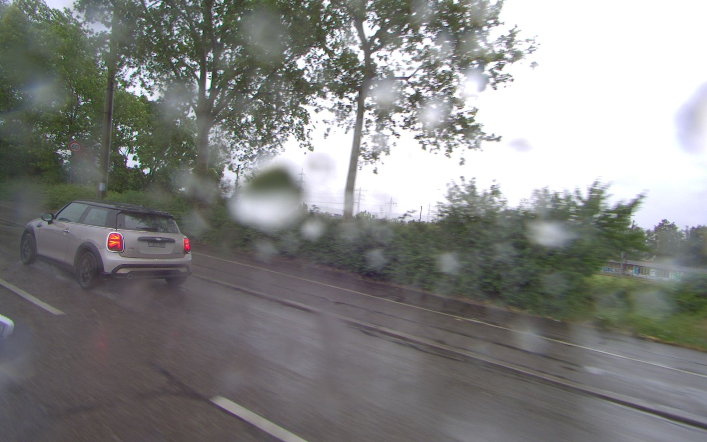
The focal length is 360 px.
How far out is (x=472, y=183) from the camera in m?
9.61

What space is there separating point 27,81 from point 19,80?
1.69ft

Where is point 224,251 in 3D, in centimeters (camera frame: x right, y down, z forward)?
(-478, 71, 1325)

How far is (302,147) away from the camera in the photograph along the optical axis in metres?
24.4

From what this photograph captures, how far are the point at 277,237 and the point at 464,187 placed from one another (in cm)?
645

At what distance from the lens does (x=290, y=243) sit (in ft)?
40.5

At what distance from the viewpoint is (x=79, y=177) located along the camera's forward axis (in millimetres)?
30407

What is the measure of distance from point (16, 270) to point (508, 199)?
11537 mm

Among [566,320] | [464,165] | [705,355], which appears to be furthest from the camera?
[464,165]

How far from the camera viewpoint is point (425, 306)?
8.14m

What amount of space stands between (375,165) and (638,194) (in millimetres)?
9665

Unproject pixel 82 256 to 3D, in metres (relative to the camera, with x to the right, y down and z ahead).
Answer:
(-4.42, 0.41, 5.89)

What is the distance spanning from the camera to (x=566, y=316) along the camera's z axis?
8.20 m

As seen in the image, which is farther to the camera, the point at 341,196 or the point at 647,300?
the point at 341,196

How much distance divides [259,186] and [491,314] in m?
14.5

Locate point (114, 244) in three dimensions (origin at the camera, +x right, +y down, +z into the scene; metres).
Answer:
(-3.68, 0.20, 5.55)

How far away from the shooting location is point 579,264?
27.6 ft

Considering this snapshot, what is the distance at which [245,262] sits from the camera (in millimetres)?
11343

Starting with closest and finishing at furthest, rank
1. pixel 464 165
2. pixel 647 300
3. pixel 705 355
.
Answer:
pixel 705 355 < pixel 647 300 < pixel 464 165

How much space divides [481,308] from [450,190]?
355 cm

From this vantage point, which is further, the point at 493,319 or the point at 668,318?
the point at 668,318

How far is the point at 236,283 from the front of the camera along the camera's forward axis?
27.0ft
